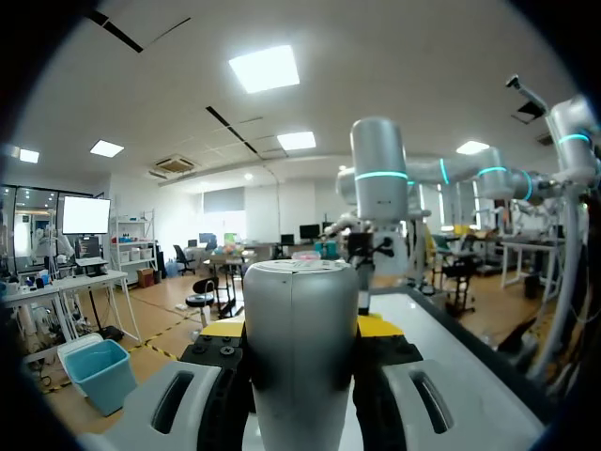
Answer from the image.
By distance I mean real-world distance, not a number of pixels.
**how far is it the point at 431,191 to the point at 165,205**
That's roughly 273.2in.

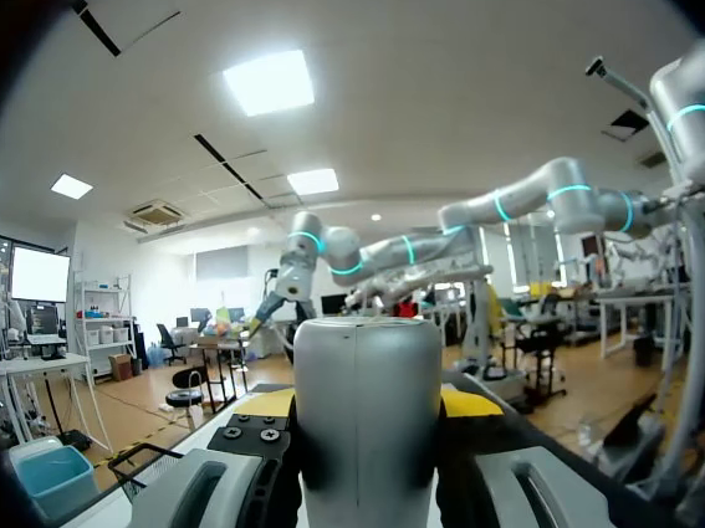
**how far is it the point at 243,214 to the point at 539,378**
That's roughly 179.3in.

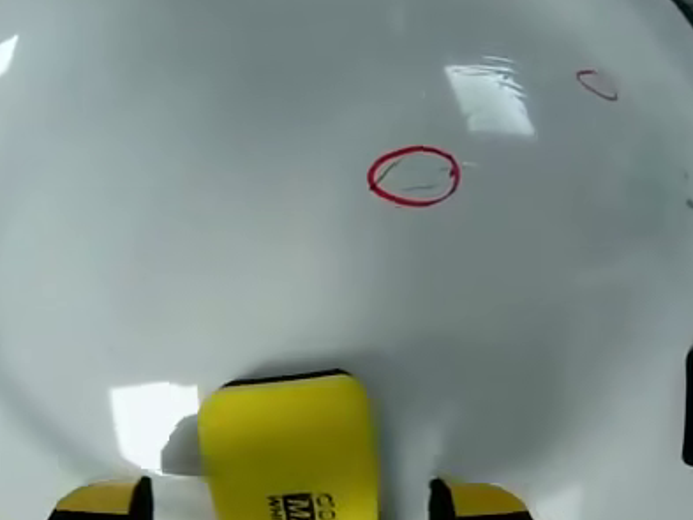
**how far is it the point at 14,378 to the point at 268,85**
That's roughly 6.5in.

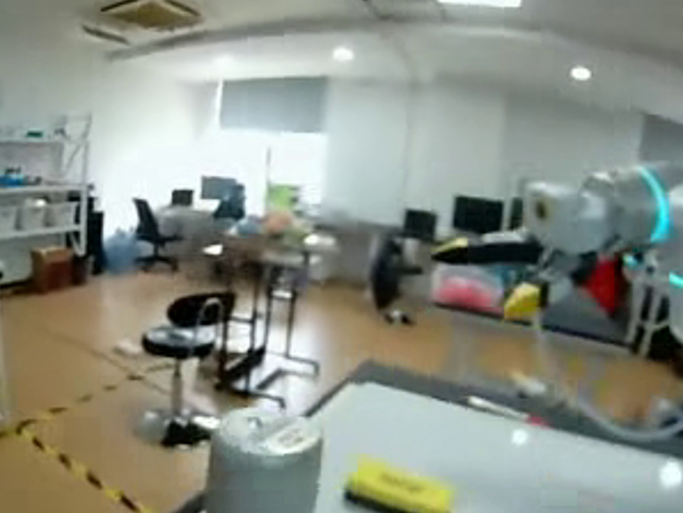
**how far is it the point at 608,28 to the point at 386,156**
That's roughly 101.3in.

